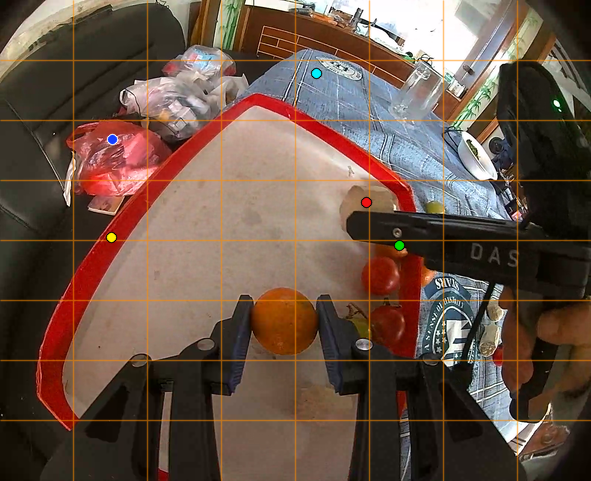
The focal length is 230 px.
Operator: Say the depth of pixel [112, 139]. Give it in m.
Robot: 0.379
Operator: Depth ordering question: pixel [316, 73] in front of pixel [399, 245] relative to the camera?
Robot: No.
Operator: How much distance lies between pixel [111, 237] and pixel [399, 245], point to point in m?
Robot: 0.156
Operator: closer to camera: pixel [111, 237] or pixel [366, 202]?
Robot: pixel [111, 237]
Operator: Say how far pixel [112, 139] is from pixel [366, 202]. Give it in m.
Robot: 0.558
